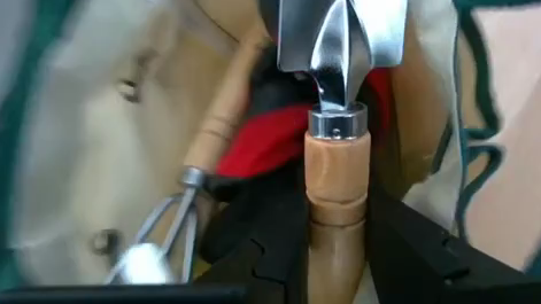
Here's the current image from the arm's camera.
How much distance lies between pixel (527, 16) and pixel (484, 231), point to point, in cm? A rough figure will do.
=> 14 centimetres
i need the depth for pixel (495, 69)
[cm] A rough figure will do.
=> 22 centimetres
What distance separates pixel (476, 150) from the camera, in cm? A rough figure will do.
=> 21 centimetres
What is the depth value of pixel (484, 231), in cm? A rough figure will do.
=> 20 centimetres
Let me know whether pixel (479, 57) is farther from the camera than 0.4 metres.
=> nope
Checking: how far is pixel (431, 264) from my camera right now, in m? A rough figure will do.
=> 0.06 metres
